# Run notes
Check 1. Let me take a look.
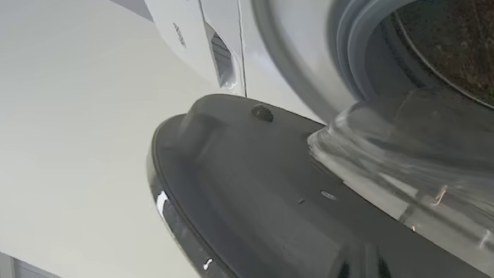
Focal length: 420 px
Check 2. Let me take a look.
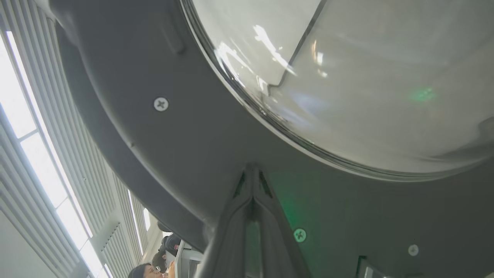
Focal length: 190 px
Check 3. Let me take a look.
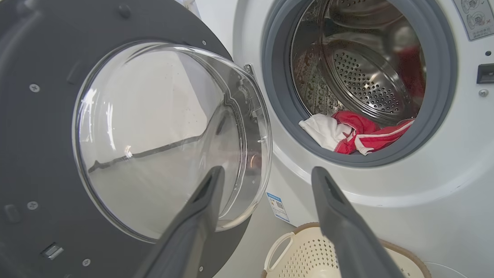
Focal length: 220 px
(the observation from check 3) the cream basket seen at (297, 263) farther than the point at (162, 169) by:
8 inches
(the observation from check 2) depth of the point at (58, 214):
70 inches
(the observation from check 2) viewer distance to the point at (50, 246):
68 inches
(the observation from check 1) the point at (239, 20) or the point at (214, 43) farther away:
the point at (214, 43)
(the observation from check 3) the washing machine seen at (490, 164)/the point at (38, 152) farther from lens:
the washing machine seen at (490, 164)
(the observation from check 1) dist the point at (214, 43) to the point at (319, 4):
6 inches
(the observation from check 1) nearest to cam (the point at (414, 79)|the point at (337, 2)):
the point at (337, 2)
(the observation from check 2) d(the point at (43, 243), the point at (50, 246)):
4 inches
